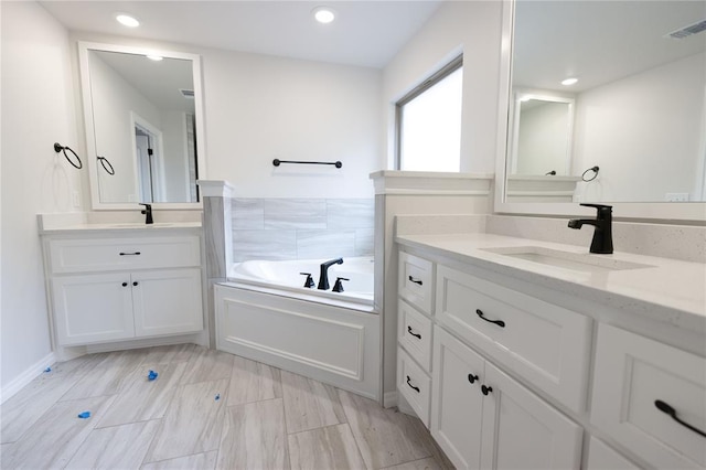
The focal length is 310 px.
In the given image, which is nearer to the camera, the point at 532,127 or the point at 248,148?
the point at 532,127

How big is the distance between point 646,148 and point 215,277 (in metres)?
2.27

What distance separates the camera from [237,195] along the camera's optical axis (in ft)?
8.79

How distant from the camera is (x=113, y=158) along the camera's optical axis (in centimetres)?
244

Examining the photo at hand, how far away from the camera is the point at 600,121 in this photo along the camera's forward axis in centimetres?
114

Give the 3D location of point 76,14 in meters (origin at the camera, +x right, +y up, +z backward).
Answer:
(-1.87, 1.49, -2.10)

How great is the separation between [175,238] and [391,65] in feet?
7.43

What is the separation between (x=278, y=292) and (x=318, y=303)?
0.31 meters

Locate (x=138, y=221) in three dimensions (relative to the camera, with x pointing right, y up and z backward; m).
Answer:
(-1.74, 0.11, -2.52)

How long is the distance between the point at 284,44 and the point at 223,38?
458 millimetres

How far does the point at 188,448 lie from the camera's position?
4.30 feet

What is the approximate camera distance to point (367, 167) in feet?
9.78

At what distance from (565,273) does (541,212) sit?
30.5 inches

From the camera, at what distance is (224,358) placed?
2.08 metres

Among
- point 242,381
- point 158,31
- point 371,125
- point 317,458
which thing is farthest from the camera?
point 371,125

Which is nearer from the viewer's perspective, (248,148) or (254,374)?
(254,374)

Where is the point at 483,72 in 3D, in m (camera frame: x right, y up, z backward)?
(0.71, 0.89, -1.69)

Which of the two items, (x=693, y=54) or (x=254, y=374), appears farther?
(x=254, y=374)

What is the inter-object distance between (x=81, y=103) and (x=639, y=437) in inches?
133

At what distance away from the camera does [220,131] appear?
2.60 m

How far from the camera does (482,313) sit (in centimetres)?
92

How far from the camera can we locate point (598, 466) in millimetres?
604

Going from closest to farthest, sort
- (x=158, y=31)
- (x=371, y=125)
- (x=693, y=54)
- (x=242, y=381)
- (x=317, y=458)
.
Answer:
(x=693, y=54), (x=317, y=458), (x=242, y=381), (x=158, y=31), (x=371, y=125)
